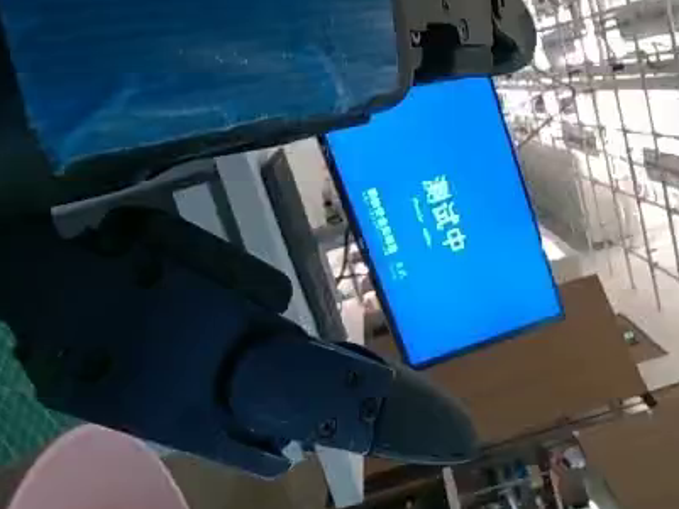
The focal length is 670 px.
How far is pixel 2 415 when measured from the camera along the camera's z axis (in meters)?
0.406

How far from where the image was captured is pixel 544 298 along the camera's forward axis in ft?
4.243

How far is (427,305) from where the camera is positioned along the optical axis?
1.289m

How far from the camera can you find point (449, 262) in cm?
127.7

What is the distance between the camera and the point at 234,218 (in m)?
1.057

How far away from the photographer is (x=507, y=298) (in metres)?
1.291

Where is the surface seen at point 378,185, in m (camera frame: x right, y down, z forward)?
(0.075, -0.131, 1.246)

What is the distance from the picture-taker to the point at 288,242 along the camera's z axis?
1.151 meters

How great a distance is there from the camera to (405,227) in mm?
1263

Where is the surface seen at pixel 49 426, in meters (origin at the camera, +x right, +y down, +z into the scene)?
(-0.183, 0.110, 0.446)

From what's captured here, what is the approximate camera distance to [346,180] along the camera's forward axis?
1.244 metres

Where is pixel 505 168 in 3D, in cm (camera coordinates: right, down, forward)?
(31.9, -16.6, 124.7)
